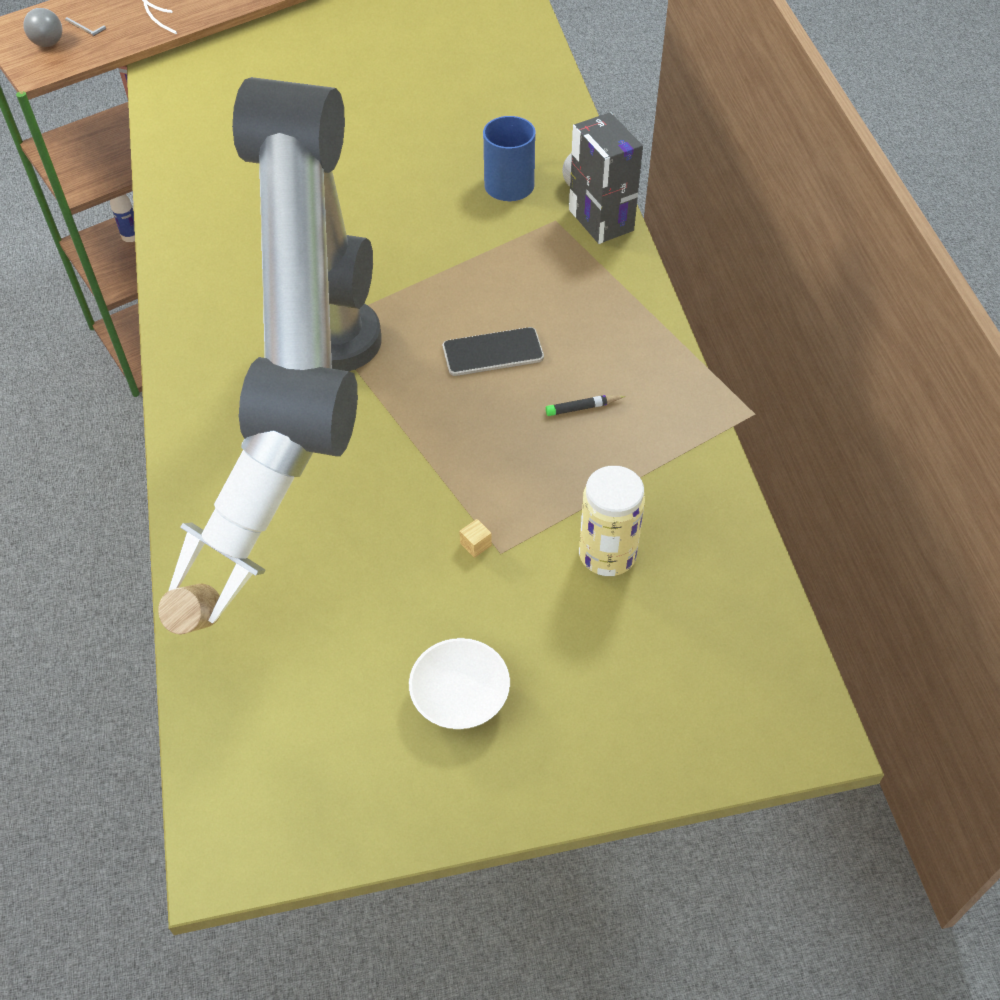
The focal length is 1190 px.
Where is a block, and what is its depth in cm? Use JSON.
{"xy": [475, 538], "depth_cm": 153.4}
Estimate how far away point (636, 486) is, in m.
1.437
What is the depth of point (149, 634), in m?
2.375
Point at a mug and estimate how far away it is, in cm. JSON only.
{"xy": [509, 163], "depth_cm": 191.0}
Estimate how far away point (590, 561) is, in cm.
151.6
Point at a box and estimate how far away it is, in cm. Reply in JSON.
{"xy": [604, 177], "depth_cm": 180.1}
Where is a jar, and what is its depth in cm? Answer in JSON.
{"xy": [611, 520], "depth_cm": 143.1}
